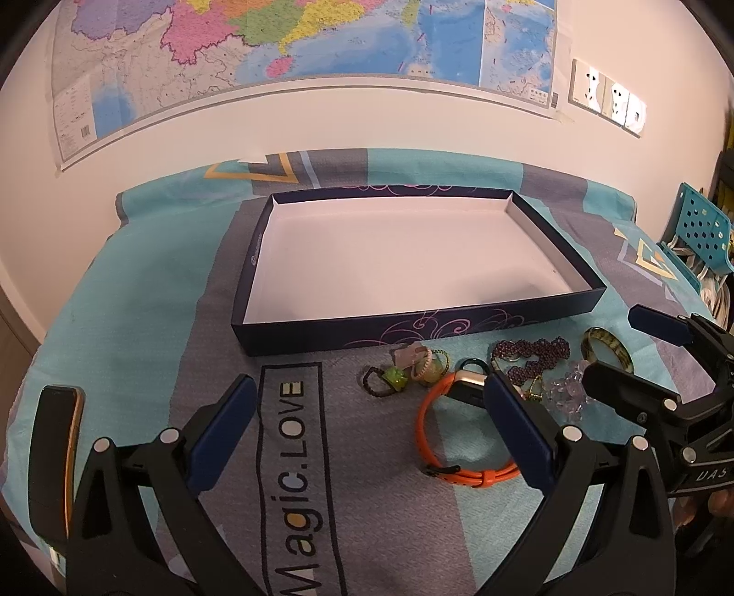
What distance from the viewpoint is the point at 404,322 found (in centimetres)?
16.7

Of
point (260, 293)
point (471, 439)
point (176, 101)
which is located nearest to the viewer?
point (471, 439)

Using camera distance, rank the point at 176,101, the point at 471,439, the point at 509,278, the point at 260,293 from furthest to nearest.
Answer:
the point at 176,101 → the point at 509,278 → the point at 260,293 → the point at 471,439

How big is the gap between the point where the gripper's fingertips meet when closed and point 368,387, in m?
0.035

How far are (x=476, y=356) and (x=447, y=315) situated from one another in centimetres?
3.9

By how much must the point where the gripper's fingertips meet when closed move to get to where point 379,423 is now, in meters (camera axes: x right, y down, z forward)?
(0.006, 0.036, 0.015)

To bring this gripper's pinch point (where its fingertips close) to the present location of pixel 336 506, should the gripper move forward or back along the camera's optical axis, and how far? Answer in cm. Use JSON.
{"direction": "back", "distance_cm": 2.0}

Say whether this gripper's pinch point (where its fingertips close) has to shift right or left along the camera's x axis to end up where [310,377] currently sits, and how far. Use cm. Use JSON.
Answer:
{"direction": "left", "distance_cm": 3.6}

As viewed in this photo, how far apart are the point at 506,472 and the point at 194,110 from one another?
51.1cm

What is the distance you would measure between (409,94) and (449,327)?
32.5 cm

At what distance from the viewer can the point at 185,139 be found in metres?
0.308

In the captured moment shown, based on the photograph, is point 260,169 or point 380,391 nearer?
point 380,391

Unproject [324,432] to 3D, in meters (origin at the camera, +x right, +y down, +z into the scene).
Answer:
(-0.025, 0.075, 0.140)

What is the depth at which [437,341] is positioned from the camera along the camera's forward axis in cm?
18.6

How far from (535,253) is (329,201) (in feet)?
0.761

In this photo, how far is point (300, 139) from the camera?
34.5cm

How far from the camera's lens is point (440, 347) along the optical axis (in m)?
0.183

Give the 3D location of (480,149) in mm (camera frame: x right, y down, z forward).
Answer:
(172, -226, 371)

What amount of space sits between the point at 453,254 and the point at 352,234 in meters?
0.099

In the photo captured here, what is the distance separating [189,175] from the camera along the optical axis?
0.333m

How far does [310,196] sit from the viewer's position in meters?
0.289

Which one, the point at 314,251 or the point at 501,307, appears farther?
the point at 314,251

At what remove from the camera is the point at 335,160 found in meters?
0.354

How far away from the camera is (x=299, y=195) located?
11.27 inches

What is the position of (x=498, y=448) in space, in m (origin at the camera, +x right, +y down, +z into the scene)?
(0.074, 0.087, 0.132)

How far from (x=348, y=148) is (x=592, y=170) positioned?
473mm
